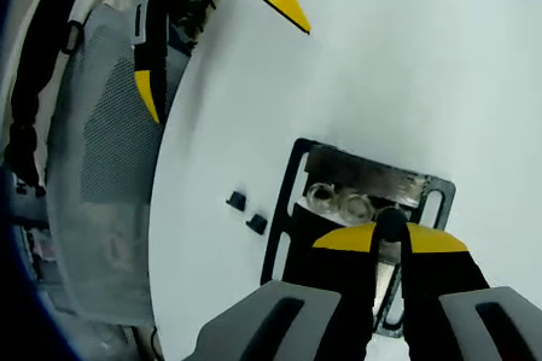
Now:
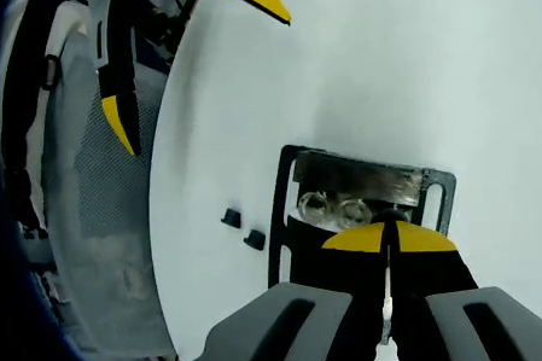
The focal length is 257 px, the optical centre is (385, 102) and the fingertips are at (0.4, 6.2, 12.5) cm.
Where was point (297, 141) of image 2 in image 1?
[310, 136]
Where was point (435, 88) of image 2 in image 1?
[443, 99]
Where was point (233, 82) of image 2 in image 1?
[250, 74]
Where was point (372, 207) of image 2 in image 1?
[375, 204]
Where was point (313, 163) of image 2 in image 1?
[324, 157]
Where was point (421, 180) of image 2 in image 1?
[423, 184]
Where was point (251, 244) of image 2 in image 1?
[253, 227]
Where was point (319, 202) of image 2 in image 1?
[326, 193]
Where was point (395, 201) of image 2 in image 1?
[397, 200]
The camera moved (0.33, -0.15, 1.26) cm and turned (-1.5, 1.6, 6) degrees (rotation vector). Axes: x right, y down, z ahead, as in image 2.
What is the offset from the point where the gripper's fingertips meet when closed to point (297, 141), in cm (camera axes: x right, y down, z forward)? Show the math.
Same point in image 1: (310, 136)
Lens distortion: small
With the camera's turn undone = (310, 136) rotated by (1.5, -1.6, -6) degrees = (306, 137)
Disparity in x = 306 - 297 = 9 px, too small to triangulate
Depth by eye ≈ 19.7 cm
Right of the camera ≈ -7.1 cm
Down from the camera ≈ 3.2 cm
From the fingertips = (right, down, depth) - fingertips = (-7.1, 3.2, 19.7) - (0.4, 6.2, 12.5) = (-7.5, -3.0, 7.2) cm
Would closing now pinch that exact spot? no
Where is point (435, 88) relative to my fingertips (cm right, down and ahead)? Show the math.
Same point in image 1: (443, 99)
Lens distortion: small
With the camera's turn undone = (443, 99) rotated by (1.5, -1.6, -6) degrees = (435, 87)
Disparity in y = 87 - 88 = -1 px, too small to triangulate
Depth by eye ≈ 20.2 cm
Right of the camera = (x - centre x) × depth / focal length = (435 - 385) × 20.2 / 257 = 3.9 cm
Down from the camera = (y - centre y) × depth / focal length = (88 - 102) × 20.2 / 257 = -1.1 cm
From the fingertips = (right, down, depth) - fingertips = (3.9, -1.1, 20.2) - (0.4, 6.2, 12.5) = (3.5, -7.3, 7.7) cm
Would closing now pinch that exact spot? no
